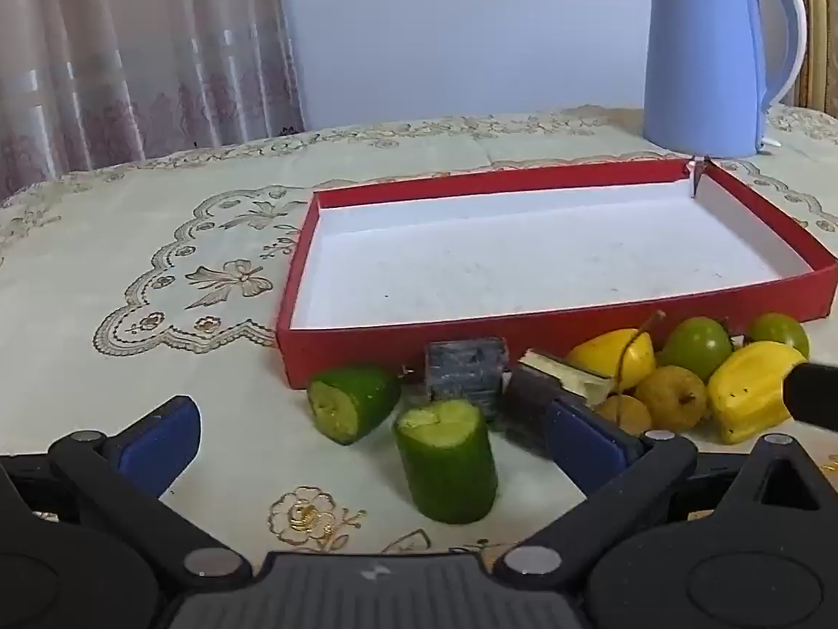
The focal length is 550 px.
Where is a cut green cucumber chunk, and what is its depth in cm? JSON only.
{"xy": [351, 398], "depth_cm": 20.7}
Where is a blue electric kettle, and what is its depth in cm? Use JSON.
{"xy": [712, 93], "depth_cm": 48.7}
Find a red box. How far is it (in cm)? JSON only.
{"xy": [522, 257], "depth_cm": 34.4}
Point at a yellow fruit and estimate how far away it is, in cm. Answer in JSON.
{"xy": [599, 356], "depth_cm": 21.1}
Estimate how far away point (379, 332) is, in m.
0.236
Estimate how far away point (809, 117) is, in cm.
66.3
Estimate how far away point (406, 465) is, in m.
0.176
